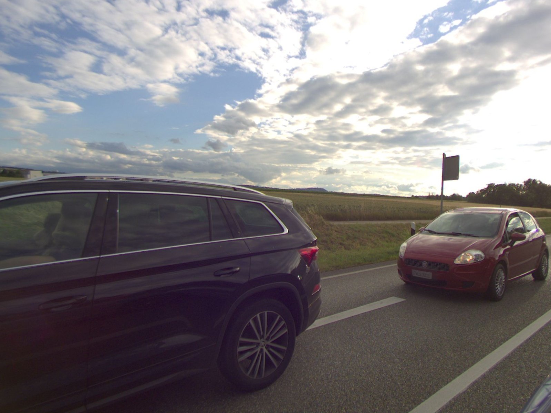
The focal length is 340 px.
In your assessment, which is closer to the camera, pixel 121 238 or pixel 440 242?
pixel 121 238

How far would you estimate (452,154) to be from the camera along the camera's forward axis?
47.1ft

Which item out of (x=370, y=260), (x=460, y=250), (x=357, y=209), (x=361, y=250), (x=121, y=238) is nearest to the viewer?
(x=121, y=238)

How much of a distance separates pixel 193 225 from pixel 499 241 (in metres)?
5.02

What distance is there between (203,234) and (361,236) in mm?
12532

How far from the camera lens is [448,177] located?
48.3ft

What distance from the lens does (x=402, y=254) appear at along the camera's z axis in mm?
6342

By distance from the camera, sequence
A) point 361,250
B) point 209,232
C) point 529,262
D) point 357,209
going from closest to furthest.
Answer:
1. point 209,232
2. point 529,262
3. point 361,250
4. point 357,209

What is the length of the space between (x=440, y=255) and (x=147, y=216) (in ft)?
15.2

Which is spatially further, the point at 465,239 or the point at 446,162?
the point at 446,162

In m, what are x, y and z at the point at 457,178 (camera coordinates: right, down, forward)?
(7.69, -1.15, 14.14)

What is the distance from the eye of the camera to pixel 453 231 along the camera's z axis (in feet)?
19.8

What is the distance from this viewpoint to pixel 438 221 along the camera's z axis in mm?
6869

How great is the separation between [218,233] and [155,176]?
643mm

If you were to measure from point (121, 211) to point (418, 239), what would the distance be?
5.22 metres

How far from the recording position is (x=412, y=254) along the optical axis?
5.76m

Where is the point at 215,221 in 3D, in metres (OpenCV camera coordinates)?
(-0.49, 0.12, 2.80)

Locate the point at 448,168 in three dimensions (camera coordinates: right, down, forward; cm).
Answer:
(760, -161, 1471)

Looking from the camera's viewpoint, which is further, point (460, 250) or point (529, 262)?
point (529, 262)

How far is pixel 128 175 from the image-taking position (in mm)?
2399

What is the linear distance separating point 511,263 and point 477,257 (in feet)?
2.73

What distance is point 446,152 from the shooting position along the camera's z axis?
48.2ft

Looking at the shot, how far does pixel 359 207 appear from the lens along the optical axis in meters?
24.1
